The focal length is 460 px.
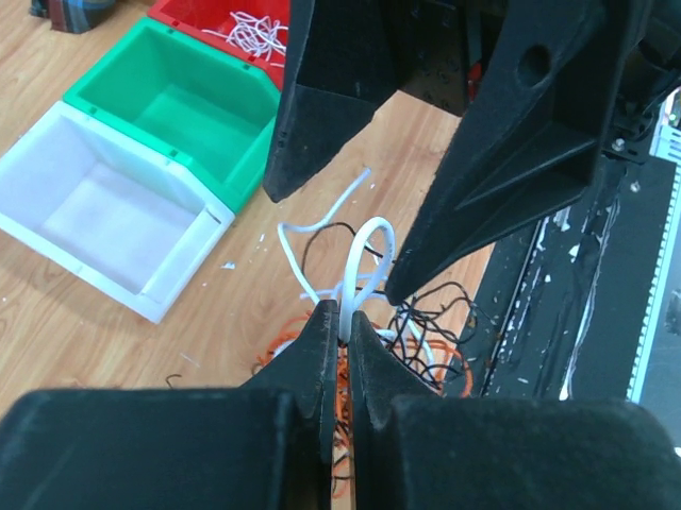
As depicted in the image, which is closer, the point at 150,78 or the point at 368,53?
the point at 368,53

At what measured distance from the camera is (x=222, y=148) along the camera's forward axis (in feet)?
1.607

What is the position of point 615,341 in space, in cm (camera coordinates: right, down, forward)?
(25.7, 8.1, 42.3)

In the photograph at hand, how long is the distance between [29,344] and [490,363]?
0.417 metres

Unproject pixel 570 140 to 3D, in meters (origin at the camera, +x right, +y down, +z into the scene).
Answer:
(0.071, -0.035, 0.140)

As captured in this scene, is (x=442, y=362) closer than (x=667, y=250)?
Yes

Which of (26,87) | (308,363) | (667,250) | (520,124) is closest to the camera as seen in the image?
(308,363)

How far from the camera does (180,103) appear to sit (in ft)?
1.671

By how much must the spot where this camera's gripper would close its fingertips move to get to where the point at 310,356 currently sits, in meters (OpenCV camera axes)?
(-0.007, 0.002, -0.050)

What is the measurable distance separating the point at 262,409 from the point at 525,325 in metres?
0.436

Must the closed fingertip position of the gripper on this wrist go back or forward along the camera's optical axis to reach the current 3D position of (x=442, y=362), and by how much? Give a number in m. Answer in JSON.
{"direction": "forward", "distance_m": 0.266}

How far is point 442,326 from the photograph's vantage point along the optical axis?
1.403ft

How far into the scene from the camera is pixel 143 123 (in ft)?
1.633

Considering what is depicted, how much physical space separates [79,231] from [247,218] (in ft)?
0.538

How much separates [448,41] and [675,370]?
1.350 feet

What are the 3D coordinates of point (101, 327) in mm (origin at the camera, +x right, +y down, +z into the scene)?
(-218, 67, 418)

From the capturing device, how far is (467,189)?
13.4cm

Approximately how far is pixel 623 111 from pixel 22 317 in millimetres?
652

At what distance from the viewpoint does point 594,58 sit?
119 mm

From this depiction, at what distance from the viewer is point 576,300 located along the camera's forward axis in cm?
43.9

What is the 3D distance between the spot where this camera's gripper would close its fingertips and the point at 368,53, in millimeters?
107

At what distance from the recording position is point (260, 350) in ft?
1.360

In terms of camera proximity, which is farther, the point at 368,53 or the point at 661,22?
the point at 661,22

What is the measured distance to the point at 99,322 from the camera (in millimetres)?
419

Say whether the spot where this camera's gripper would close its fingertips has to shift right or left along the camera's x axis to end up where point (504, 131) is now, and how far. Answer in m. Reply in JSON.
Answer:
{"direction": "right", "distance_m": 0.041}

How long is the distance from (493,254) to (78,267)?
1.222 ft

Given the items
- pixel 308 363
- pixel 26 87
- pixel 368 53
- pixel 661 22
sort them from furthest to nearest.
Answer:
pixel 26 87 > pixel 661 22 > pixel 368 53 > pixel 308 363
